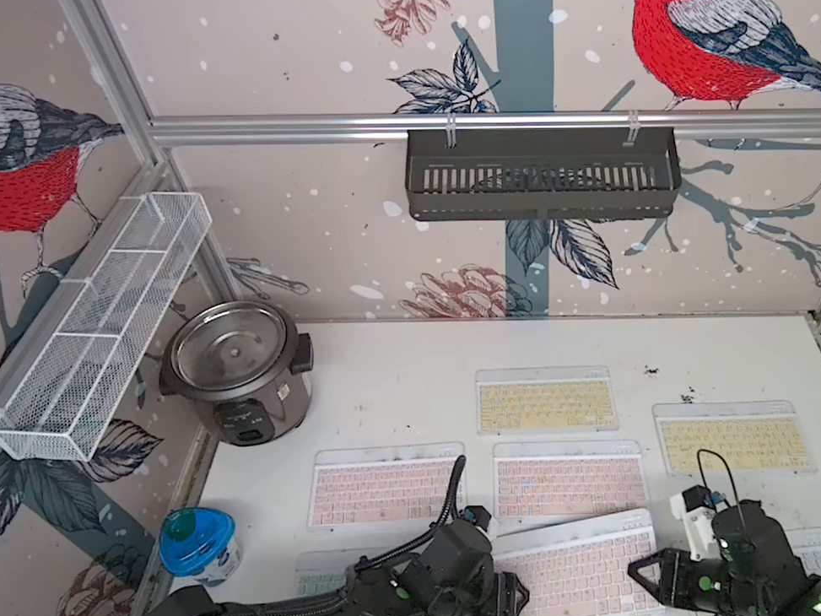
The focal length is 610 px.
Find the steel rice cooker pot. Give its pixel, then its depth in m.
(252, 380), 0.918 m
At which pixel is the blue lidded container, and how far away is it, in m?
(194, 541), 0.839 m
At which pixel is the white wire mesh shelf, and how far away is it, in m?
(153, 237), 0.926 m
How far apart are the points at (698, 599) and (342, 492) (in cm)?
55.9
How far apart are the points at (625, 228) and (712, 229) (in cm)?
16.0
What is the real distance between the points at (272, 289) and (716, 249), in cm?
86.8
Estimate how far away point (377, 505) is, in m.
0.970
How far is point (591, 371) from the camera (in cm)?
114.1
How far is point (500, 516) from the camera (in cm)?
95.7
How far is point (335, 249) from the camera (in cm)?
116.1
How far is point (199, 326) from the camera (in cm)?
99.9
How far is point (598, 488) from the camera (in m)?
0.990
